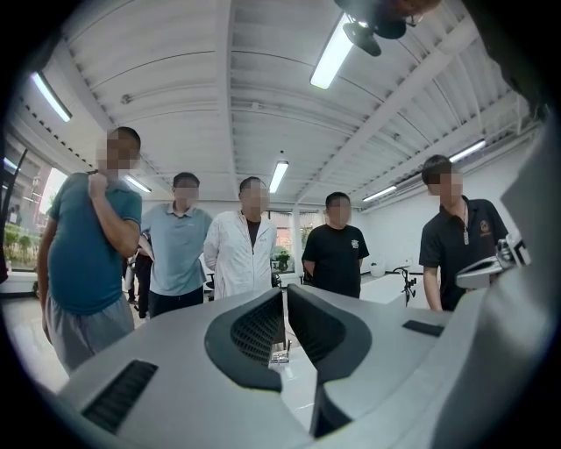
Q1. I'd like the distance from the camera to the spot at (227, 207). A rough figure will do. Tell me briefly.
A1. 3.6 metres from the camera.

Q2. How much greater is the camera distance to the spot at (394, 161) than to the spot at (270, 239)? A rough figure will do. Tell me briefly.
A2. Something like 1.3 metres.

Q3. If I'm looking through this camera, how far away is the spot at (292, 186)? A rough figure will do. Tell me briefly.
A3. Looks like 3.3 metres.

